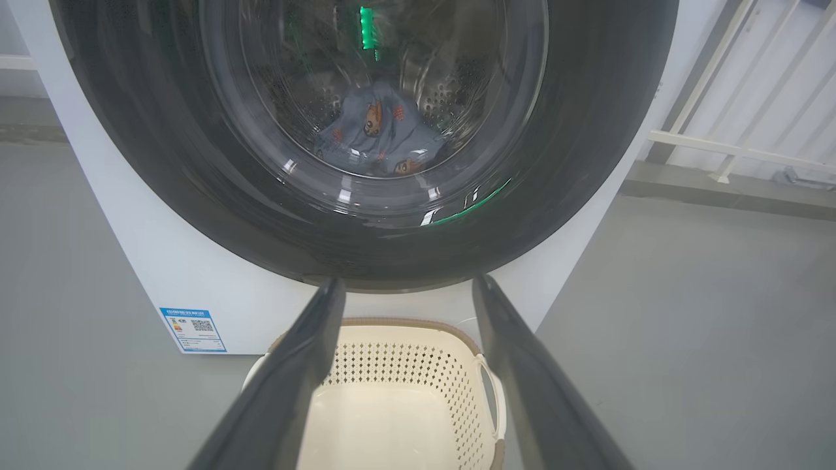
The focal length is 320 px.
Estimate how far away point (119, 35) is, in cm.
21.8
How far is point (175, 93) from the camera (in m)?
0.260
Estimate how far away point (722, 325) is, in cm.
70.9
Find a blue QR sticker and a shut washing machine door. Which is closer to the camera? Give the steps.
Blue QR sticker: at (193, 330), depth: about 44.9 cm
Shut washing machine door: at (164, 164), depth: about 27.4 cm
Depths: 27.4 < 44.9
Answer: shut washing machine door
